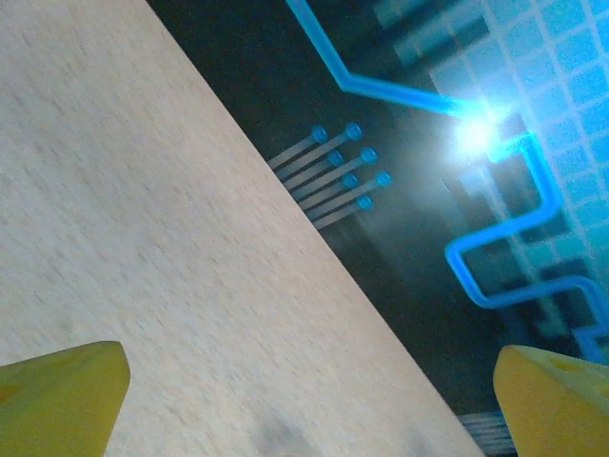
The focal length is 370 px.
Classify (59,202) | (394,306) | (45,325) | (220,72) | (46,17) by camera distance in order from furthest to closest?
1. (394,306)
2. (220,72)
3. (46,17)
4. (59,202)
5. (45,325)

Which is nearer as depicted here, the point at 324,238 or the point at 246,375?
the point at 246,375

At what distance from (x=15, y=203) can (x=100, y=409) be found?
0.734ft

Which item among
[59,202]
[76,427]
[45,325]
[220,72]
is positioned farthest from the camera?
[220,72]

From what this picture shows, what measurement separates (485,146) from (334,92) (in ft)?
0.61

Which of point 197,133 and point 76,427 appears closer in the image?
point 76,427

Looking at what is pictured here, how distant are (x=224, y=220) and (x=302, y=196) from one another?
159 mm

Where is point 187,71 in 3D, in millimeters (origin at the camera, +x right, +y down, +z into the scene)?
(-141, -189, 445)

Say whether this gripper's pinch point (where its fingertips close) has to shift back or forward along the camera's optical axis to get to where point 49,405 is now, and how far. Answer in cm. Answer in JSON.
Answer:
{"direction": "back", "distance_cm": 2.5}

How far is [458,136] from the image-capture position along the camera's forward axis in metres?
0.43

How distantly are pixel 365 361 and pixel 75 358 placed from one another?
49.1cm

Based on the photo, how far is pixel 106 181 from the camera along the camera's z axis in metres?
0.30

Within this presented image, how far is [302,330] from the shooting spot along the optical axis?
433mm

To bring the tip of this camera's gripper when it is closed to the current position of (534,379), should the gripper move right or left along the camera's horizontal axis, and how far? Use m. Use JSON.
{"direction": "right", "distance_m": 0.047}

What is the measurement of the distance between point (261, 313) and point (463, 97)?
12.64 inches

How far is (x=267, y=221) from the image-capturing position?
46.0cm

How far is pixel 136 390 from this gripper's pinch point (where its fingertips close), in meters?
0.22

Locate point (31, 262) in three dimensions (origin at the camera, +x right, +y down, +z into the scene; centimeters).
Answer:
(-17.7, 2.2, 23.8)

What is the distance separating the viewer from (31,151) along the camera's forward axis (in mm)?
264

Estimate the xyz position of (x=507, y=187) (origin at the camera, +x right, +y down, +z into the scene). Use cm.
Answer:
(24.6, -4.9, 44.6)

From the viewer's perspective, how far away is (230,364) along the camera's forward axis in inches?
13.12

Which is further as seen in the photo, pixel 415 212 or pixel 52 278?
pixel 415 212

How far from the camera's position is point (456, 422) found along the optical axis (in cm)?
70.1

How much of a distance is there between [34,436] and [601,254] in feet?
1.90

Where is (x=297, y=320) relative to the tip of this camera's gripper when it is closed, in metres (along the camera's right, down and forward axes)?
(-0.010, 0.074, 0.340)

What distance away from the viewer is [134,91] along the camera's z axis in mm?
365

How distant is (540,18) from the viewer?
1.145 feet
